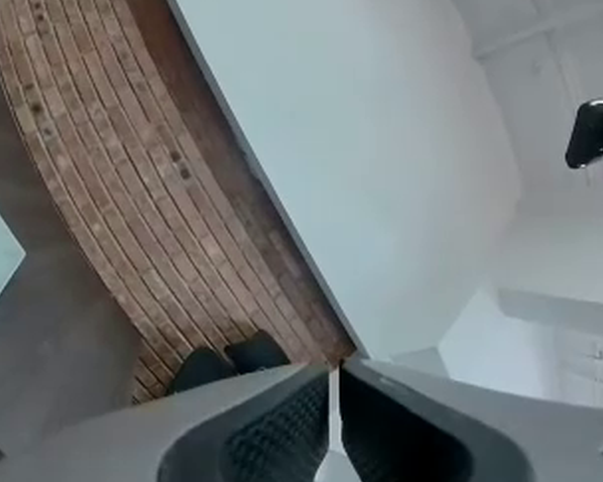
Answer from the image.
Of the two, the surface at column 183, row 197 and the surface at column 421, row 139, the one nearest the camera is the surface at column 183, row 197.
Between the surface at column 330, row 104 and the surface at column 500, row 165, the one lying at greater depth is the surface at column 500, row 165.
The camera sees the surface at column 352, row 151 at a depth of 115.9 cm.
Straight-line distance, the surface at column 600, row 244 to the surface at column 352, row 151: 140.4 cm.
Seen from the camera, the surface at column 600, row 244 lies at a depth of 113.3 cm.
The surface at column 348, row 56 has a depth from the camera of 111.7 cm.
